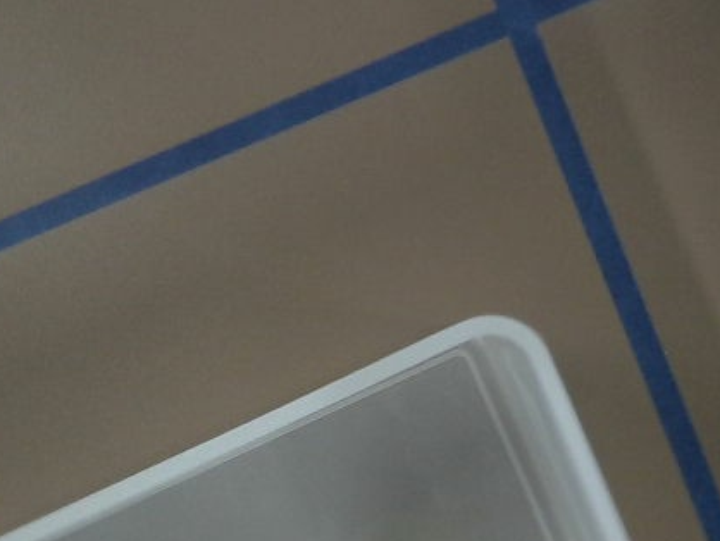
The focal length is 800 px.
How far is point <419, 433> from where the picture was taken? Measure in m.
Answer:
Depth: 0.277 m.
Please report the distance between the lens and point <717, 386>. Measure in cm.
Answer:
Roughly 27.0 cm from the viewpoint.
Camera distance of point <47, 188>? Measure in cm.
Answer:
28.9 cm.
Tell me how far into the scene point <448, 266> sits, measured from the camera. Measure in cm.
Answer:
Roughly 27.7 cm from the viewpoint.
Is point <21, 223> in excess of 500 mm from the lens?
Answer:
No.
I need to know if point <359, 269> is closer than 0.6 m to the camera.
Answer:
Yes.
